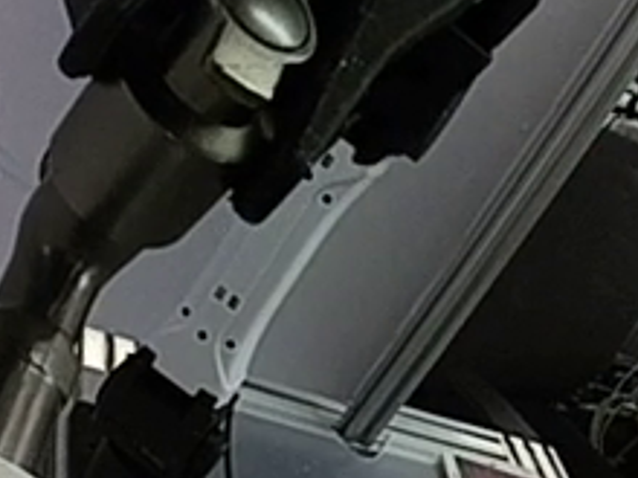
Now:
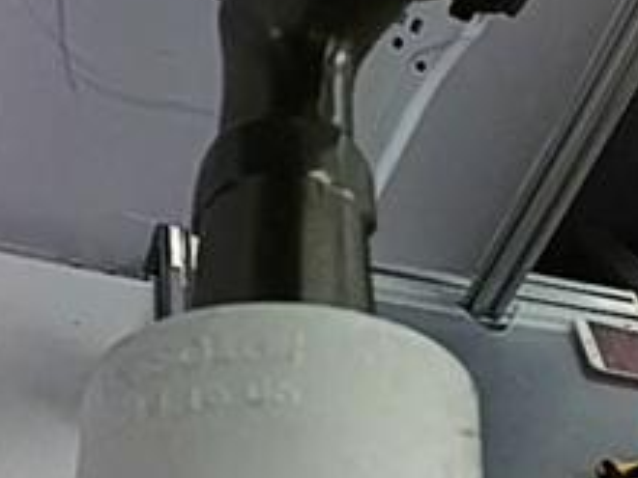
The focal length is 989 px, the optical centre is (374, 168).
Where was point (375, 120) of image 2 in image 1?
[276, 246]
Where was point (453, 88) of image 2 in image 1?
[353, 222]
